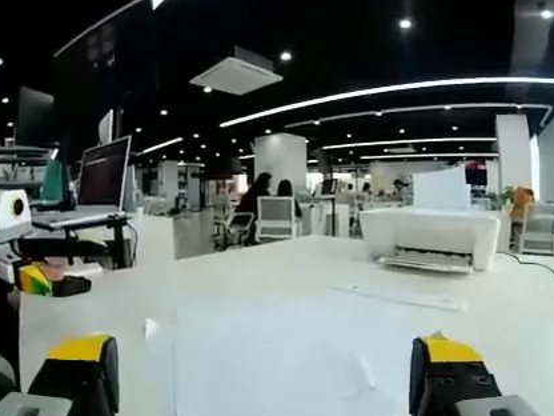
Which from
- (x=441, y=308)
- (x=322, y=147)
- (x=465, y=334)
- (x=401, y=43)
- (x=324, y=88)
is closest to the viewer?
(x=465, y=334)

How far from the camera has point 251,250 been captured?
983 millimetres

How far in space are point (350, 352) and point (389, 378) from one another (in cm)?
7.1

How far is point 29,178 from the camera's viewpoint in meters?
3.200

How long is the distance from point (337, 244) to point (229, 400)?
887 millimetres

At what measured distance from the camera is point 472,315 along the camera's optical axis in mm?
368

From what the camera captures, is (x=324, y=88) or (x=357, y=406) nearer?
(x=357, y=406)

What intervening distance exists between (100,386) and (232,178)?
5.255 m

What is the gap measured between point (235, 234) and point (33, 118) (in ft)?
10.518

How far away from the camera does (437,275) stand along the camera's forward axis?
605 millimetres

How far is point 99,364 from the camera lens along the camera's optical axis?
0.220ft

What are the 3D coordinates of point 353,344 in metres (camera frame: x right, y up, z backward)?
(0.105, -0.182, -0.334)

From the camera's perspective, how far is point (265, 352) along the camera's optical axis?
1.049 feet

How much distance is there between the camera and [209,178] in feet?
16.979

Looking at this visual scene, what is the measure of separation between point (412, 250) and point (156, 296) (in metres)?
0.703

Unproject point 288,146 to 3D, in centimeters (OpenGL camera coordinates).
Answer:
(22.8, 122.2, -544.6)

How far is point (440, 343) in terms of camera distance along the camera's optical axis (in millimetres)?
89

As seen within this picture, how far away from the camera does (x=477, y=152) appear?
4.879 m

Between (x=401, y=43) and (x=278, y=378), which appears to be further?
(x=401, y=43)

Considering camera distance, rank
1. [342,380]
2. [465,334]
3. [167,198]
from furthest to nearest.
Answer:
1. [167,198]
2. [465,334]
3. [342,380]

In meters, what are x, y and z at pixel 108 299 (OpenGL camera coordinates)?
(-0.323, -0.175, -0.449)

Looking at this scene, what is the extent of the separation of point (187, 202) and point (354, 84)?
3730mm

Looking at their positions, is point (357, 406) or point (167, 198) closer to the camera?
point (357, 406)
